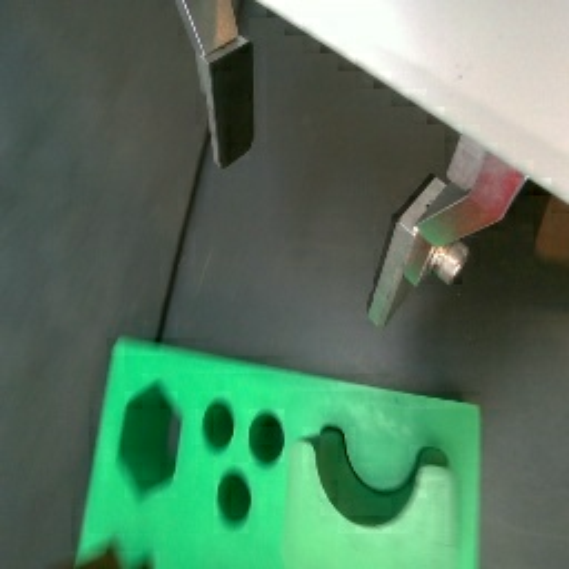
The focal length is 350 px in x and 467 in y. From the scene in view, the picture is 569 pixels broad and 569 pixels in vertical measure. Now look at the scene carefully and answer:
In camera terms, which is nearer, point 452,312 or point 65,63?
point 452,312

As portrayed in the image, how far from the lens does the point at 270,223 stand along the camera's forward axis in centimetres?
27.6

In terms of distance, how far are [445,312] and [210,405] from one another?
153 mm

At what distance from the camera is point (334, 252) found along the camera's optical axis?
0.827 feet

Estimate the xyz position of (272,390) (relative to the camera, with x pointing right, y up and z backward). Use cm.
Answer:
(-0.3, -4.4, -19.8)

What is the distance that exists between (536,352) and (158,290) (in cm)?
26.5

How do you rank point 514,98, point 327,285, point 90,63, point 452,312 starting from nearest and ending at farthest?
point 514,98
point 452,312
point 327,285
point 90,63

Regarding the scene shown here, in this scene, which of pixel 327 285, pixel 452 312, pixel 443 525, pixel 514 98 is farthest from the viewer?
pixel 327 285

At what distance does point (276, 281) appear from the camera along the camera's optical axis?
0.27 m

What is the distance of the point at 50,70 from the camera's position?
0.846ft

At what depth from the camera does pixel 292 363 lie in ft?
0.82

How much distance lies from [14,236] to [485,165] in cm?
29.1

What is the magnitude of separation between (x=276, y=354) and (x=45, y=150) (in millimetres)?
206

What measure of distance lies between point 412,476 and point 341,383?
0.05 metres

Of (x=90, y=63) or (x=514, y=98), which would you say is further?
(x=90, y=63)

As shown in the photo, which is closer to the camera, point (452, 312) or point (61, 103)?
point (452, 312)

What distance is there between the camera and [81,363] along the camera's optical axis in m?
0.27

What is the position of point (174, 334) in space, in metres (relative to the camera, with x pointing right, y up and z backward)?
(-0.087, -0.030, -0.291)

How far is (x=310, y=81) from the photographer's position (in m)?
0.29

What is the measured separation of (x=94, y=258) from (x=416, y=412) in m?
0.24

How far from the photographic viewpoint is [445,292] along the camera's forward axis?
0.720ft

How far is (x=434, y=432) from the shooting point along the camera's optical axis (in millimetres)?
164

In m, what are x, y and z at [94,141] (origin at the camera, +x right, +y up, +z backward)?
(-0.144, 0.086, -0.271)
